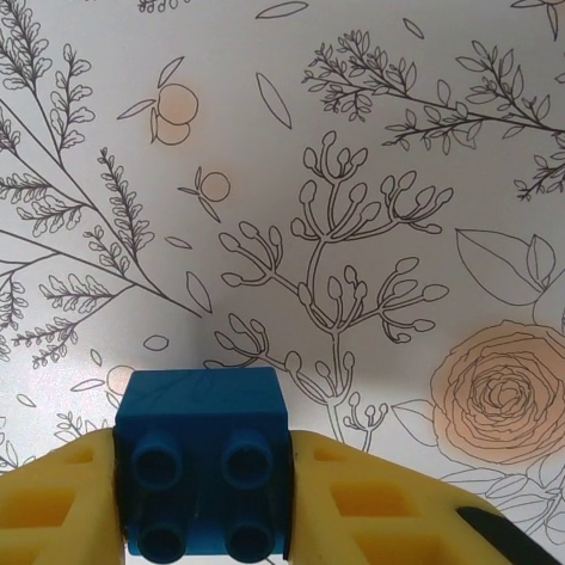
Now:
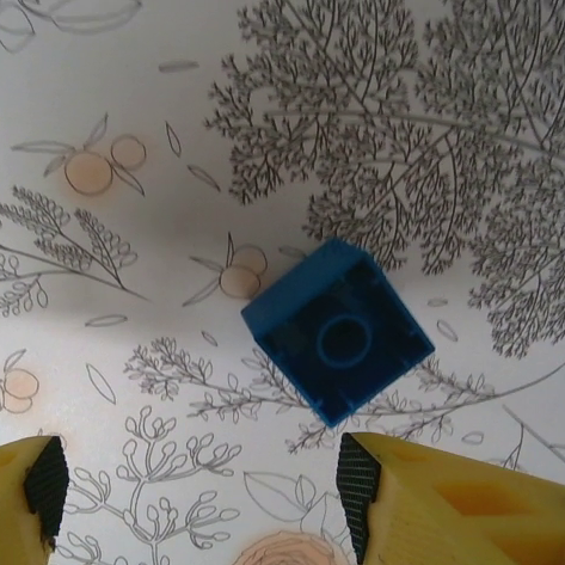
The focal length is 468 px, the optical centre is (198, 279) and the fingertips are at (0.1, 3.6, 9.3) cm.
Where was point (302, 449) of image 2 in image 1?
[538, 194]
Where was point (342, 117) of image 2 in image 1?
out of view
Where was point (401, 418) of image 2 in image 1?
out of view
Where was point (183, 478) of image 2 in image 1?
[375, 236]
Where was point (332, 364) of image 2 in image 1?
out of view
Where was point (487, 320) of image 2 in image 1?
out of view
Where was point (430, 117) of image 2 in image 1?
out of view
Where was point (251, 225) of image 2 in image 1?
out of view
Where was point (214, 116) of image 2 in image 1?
out of view
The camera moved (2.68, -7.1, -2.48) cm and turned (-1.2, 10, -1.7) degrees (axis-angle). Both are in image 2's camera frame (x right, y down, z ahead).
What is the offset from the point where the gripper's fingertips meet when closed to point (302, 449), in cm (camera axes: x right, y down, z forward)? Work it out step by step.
In image 1: (538, 194)
Lens distortion: small
With the camera's turn undone = (538, 194) rotated by (1.2, -10, 1.7) degrees = (429, 201)
Disparity in y = 201 - 449 = -248 px
Pixels from centre = 201 - 279 = -78 px
Depth = (focal length · move down - pixels from centre · move ahead) / disparity = (468 · (-7.1) - (-78) · (-2.48)) / (-248) = (-3322.8 - 193.44) / (-248) = -3516.24 / (-248) = 14.2 cm
Right of the camera = (x - centre x) · depth / focal length = (302 - 198) · 14.2 / 468 = 3.2 cm
Down from the camera = (y - centre y) · depth / focal length = (449 - 279) · 14.2 / 468 = 5.2 cm
Offset = (right, down, depth) - fingertips = (3.2, 5.2, 14.2) - (0.1, 3.6, 9.3) = (3.1, 1.6, 4.9) cm
Would the fingertips close on that exact spot? no
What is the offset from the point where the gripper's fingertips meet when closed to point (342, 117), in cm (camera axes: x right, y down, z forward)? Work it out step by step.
In image 1: out of view, so can't triangulate
Depth ≈ 11.7 cm
Right of the camera = (x - centre x) · depth / focal length = (342 - 198) · 11.7 / 468 = 3.6 cm
Down from the camera = (y - centre y) · depth / focal length = (117 - 279) · 11.7 / 468 = -4.0 cm
Offset = (right, down, depth) - fingertips = (3.6, -4.0, 11.7) - (0.1, 3.6, 9.3) = (3.5, -7.6, 2.4) cm
Would the fingertips close on that exact spot? no
